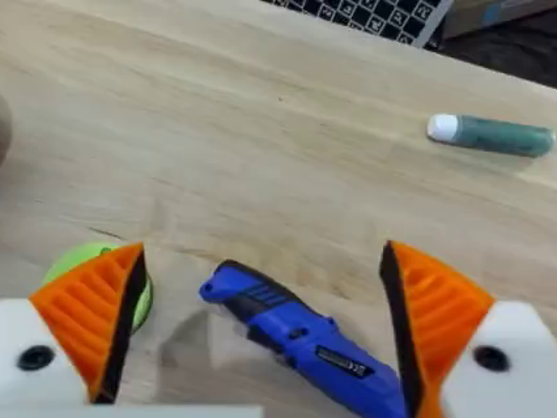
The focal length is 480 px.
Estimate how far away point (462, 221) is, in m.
0.495
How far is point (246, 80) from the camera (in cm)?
51.6
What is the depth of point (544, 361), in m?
0.117
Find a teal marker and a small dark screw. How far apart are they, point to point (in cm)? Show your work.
Teal marker: at (466, 131), depth ≈ 50.3 cm
Small dark screw: at (35, 358), depth ≈ 11.9 cm
Gap across the image ≈ 30.9 cm
Depth gap = 50.3 − 11.9 = 38.4 cm
Total distance = √(gap across the image² + depth gap²) = √(30.9² + 38.4²) = 49.3 cm
